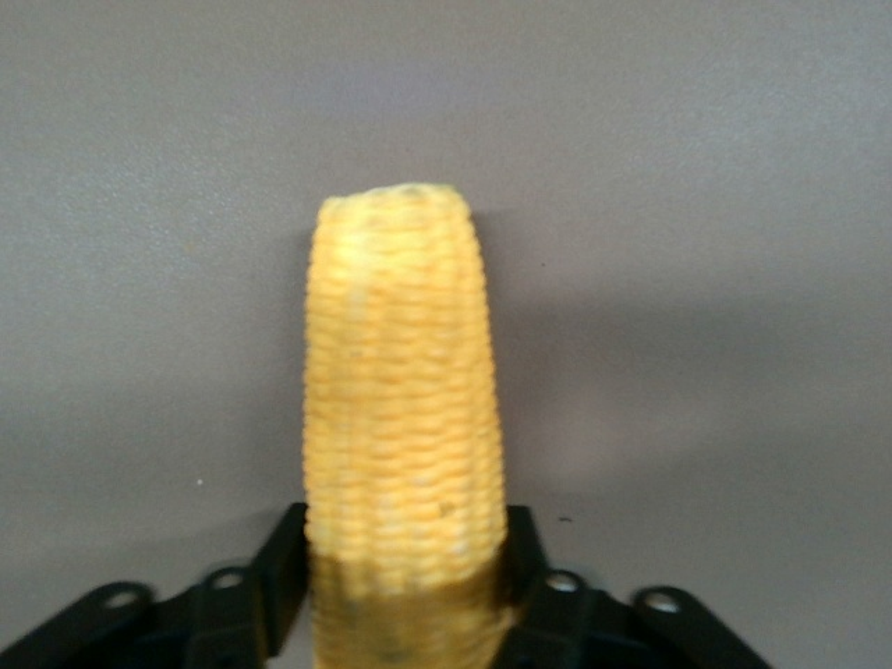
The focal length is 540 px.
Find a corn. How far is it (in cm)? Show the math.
Position in the image: (404, 481)
Edges: (304, 432), (498, 423)
Size in pixels = sqrt((498 - 304)^2 + (432 - 423)^2) = 194 px
True size: about 4.6 cm
Depth = focal length * true size / size in pixels = 540 * 4.6 / 194 = 12.8 cm
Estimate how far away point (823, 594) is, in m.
0.172
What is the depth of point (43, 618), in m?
0.161
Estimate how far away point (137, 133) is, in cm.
14.7
